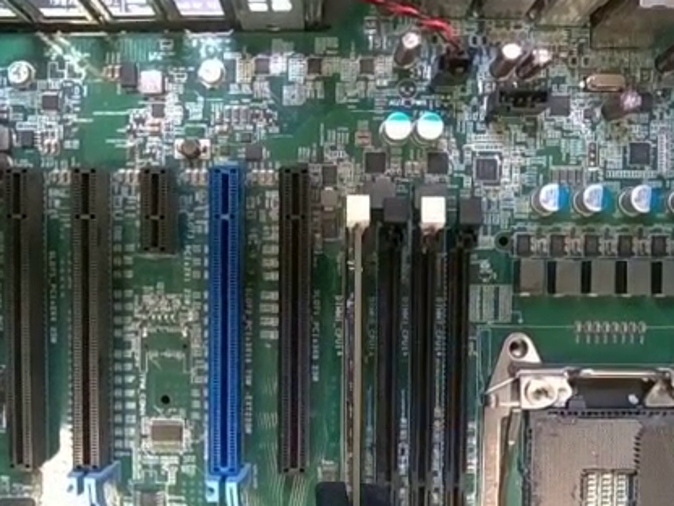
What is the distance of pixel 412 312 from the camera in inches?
7.59

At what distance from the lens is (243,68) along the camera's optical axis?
197mm

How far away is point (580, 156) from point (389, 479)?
0.113m

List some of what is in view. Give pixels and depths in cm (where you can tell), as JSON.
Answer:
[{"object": "CPU socket", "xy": [613, 479], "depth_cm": 19.2}, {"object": "ram", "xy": [357, 398]}, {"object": "motherboard", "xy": [175, 153], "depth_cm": 19.5}]

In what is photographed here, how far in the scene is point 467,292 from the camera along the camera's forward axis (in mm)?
192

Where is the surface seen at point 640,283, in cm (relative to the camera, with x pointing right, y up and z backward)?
(8.9, -0.9, -19.1)

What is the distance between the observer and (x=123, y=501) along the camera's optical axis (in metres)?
0.189

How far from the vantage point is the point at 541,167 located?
0.198 metres

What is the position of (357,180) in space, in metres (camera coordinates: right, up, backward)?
(0.006, 0.021, -0.196)

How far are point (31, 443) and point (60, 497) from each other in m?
0.022

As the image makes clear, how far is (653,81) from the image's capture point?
0.200m

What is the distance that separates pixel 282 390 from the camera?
18.3 cm

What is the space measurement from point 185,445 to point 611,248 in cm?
14.3

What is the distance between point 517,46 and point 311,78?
60 mm

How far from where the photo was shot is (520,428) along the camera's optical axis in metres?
0.192
